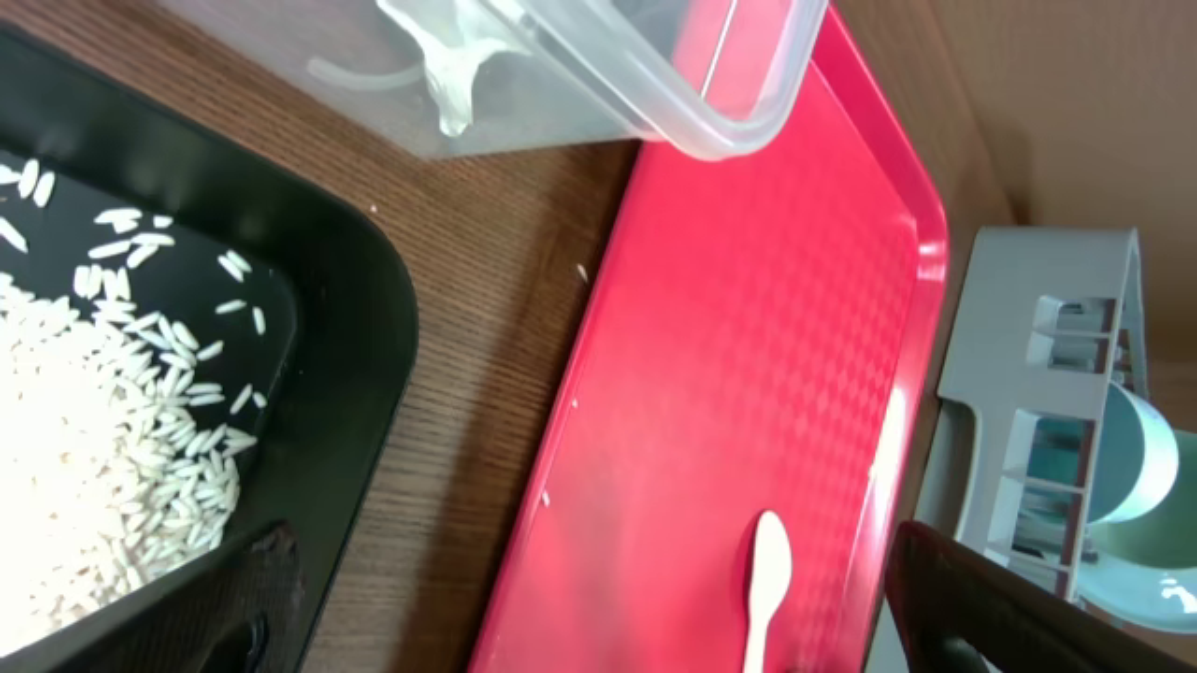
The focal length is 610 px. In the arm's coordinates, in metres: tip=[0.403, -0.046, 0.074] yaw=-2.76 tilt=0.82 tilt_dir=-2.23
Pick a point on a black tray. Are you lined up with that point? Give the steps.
Black tray: pixel (115, 141)
Spot straight below the gripper: (369, 445)
Gap right in the picture ~ -0.051 m
Gap up in the picture ~ 0.066 m
Picture right, in the arm's axes = (cos(yaw), sin(yaw)) = (cos(-2.76), sin(-2.76)) = (-0.928, -0.372)
Picture up, in the arm's axes = (-sin(yaw), cos(yaw)) = (0.372, -0.928)
Move = gap right * picture right + gap up * picture up = -0.051 * (-0.928, -0.372) + 0.066 * (0.372, -0.928) = (0.072, -0.042) m
New position = tip + move = (0.403, -0.046) + (0.072, -0.042) = (0.475, -0.088) m
Length of the move = sqrt(0.072**2 + (-0.042)**2) = 0.083 m
Lined up (within 0.02 m)? 0.083 >= 0.02, so no
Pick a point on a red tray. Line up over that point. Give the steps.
Red tray: pixel (737, 400)
Spot straight below the gripper: (369, 445)
Gap right in the picture ~ 0.169 m
Gap up in the picture ~ -0.009 m, ignoring height (the point only appears above the landing spot because of the viewpoint)
Picture right, in the arm's axes = (cos(yaw), sin(yaw)) = (cos(-2.76), sin(-2.76)) = (-0.928, -0.372)
Picture up, in the arm's axes = (-sin(yaw), cos(yaw)) = (0.372, -0.928)
Move = gap right * picture right + gap up * picture up = 0.169 * (-0.928, -0.372) + (-0.009) * (0.372, -0.928) = (-0.160, -0.055) m
New position = tip + move = (0.403, -0.046) + (-0.160, -0.055) = (0.243, -0.101) m
Length of the move = sqrt((-0.160)**2 + (-0.055)**2) = 0.169 m
Already lined up (within 0.02 m)? 0.169 >= 0.02, so no
